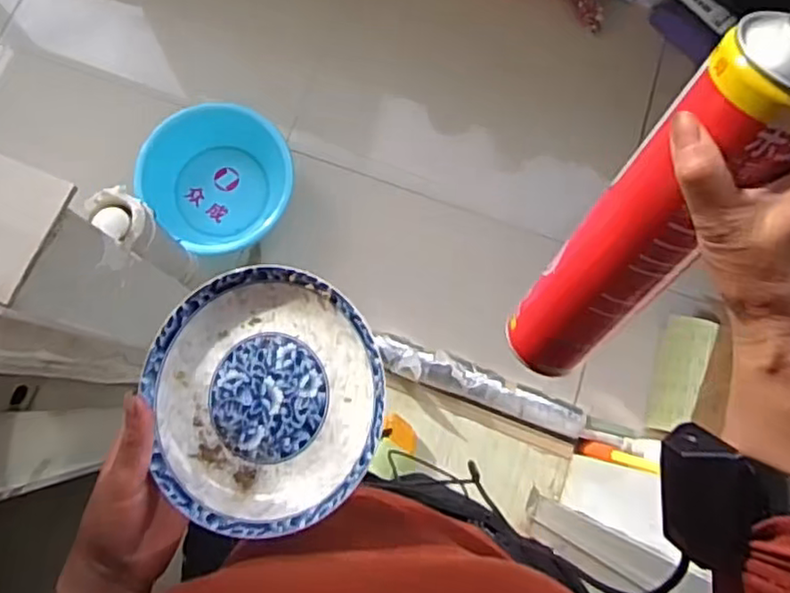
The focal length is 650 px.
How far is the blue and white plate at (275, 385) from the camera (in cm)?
39.6
